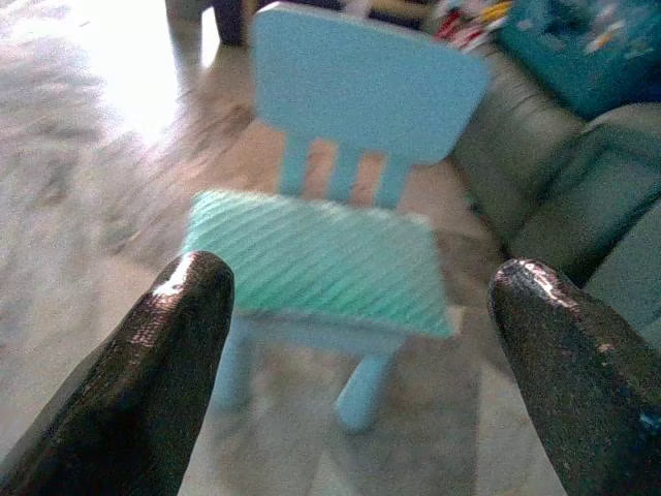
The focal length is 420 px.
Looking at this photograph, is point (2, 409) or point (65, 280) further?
point (65, 280)

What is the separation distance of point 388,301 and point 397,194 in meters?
0.24

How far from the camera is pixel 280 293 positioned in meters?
0.61

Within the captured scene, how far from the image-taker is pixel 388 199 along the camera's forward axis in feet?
2.61

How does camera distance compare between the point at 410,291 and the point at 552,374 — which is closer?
the point at 552,374

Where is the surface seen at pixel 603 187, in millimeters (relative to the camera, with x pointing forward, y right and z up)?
(955, 602, 141)

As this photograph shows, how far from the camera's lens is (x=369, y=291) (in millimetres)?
634

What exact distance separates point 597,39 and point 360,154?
73.6cm

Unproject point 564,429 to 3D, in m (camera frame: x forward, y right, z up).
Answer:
(0.075, 0.040, -0.032)

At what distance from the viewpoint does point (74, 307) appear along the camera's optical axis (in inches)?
36.30

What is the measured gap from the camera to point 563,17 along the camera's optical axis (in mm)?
1140

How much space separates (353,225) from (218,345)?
2.069ft

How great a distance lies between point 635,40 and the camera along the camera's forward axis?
3.051 feet

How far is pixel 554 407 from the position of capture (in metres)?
0.08

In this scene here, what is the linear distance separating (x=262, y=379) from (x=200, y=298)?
0.87 m

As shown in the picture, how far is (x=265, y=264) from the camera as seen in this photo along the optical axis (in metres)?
0.62
